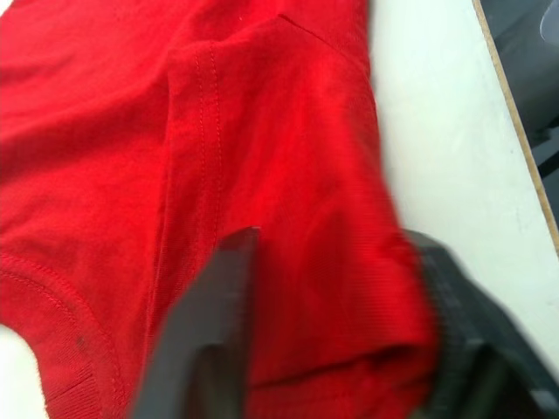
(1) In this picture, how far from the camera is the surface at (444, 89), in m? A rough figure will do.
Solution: Its depth is about 0.12 m.
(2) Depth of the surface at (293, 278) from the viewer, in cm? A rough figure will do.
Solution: Estimated at 9 cm.
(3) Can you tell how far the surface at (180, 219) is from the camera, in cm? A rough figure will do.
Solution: Depth: 11 cm.
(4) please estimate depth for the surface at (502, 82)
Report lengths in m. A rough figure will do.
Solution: The depth is 0.12 m.
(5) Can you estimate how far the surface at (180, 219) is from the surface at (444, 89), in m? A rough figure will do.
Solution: Around 0.10 m, point to point.
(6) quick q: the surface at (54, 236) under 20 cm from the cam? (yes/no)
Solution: Yes
